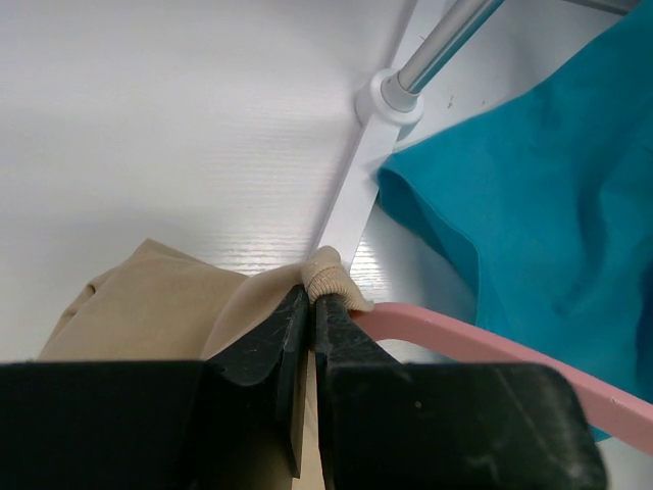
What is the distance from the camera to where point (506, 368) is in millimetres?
34

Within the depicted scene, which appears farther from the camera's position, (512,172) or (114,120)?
(512,172)

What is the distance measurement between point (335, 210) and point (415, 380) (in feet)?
0.883

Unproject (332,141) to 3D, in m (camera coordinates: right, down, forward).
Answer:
(0.002, -0.093, 0.340)

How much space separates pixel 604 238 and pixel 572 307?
0.218 ft

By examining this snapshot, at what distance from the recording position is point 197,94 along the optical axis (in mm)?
311

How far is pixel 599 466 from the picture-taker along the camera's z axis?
29 millimetres

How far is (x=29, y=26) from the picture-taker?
0.931ft

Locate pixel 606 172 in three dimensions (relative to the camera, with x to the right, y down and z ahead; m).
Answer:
(0.249, -0.071, 0.355)

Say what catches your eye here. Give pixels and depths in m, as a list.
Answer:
- ribbed collar [329,279]: 0.136 m

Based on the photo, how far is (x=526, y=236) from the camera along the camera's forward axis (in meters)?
0.353

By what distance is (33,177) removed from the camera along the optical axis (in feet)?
0.835

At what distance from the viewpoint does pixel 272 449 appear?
6.3cm

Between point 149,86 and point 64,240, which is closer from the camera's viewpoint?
point 64,240

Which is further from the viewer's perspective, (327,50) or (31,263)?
(327,50)

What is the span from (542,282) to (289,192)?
230 mm

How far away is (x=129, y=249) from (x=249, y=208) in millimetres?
86

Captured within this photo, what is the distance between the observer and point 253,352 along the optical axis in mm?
85
